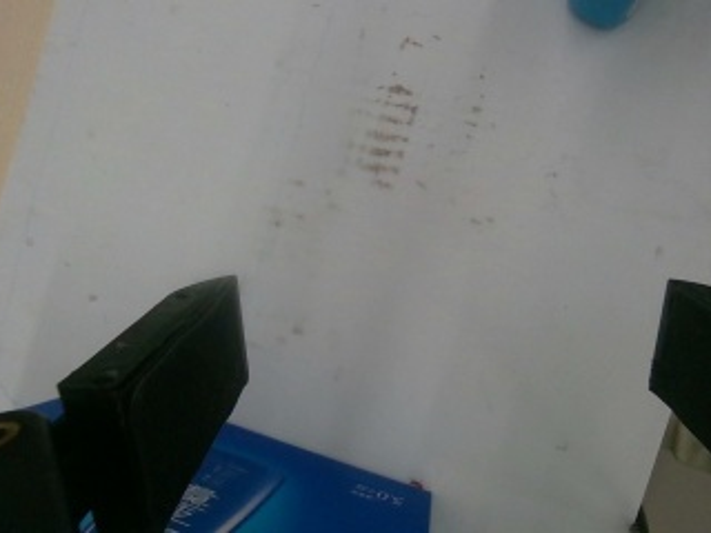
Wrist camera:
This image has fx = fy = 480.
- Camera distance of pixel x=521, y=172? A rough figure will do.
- That's 32 centimetres.
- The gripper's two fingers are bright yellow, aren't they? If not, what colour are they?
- Black
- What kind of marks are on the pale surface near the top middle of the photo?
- Brownish smudges
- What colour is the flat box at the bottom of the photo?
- Blue
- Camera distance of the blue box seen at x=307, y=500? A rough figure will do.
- Maybe 28 centimetres.
